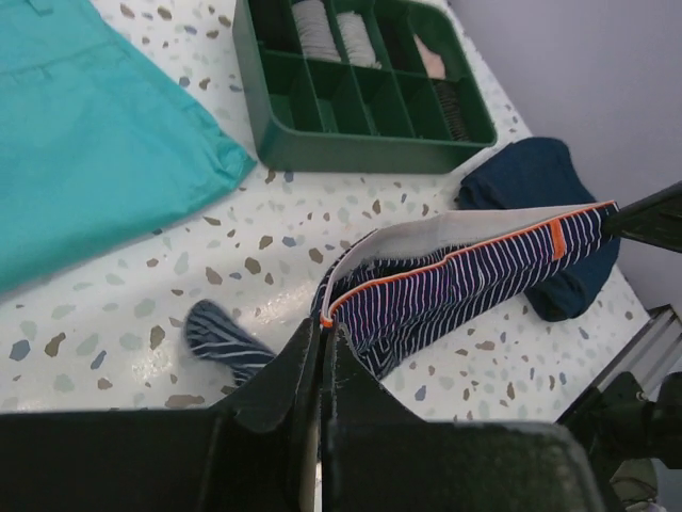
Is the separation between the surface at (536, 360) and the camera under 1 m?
Yes.

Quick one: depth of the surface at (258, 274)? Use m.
0.42

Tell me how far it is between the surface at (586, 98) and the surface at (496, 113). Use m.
0.15

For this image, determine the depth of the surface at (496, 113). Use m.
0.70

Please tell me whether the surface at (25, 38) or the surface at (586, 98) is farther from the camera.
surface at (586, 98)

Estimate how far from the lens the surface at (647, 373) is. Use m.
0.61

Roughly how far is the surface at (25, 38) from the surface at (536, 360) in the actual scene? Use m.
0.65

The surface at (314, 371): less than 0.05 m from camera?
No.

